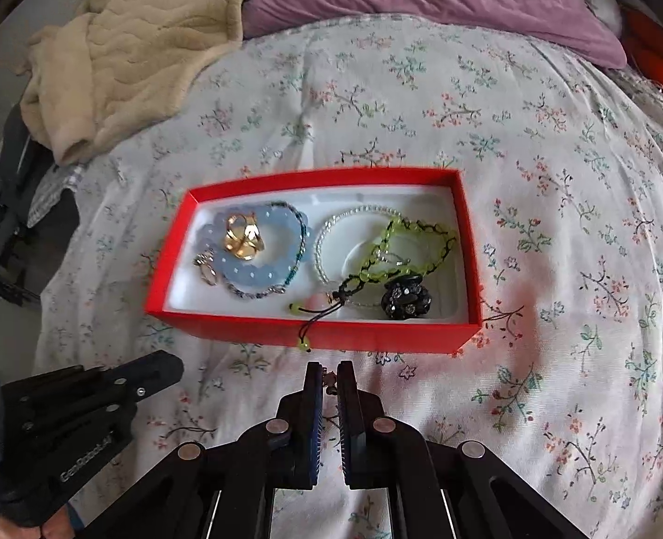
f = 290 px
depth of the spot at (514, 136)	20.8 cm
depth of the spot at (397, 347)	14.7 cm
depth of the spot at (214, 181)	25.0 cm
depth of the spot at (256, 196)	17.9 cm
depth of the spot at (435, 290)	13.4 cm
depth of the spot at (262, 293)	15.2 cm
